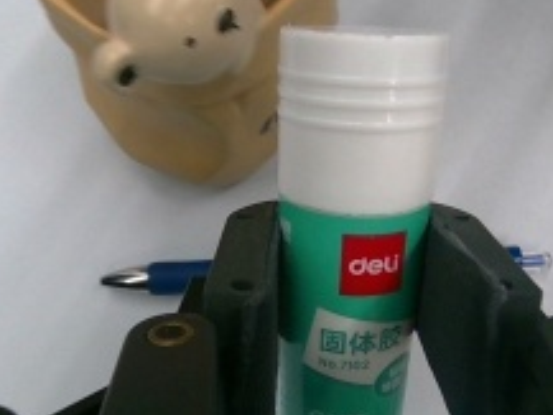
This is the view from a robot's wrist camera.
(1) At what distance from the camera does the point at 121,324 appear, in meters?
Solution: Approx. 0.186 meters
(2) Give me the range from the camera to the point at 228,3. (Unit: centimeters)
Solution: Approx. 10.3 centimeters
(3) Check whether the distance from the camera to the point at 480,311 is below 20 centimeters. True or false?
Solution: True
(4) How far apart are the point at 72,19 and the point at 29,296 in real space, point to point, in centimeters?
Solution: Approx. 10.2 centimeters
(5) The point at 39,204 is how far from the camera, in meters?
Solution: Approx. 0.195 meters
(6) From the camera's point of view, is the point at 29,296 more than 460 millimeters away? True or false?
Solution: False
